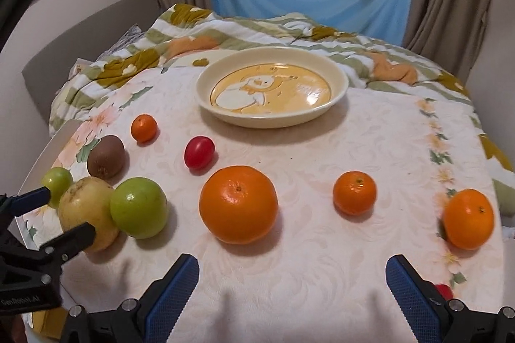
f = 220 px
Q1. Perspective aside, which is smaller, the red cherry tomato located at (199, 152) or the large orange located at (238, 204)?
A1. the red cherry tomato

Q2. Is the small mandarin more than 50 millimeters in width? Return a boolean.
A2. false

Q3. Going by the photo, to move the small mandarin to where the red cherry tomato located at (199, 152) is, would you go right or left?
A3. left

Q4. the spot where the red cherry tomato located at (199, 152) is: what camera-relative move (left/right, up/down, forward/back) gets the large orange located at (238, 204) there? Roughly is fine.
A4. left by 53 millimeters / up by 46 millimeters / forward by 55 millimeters

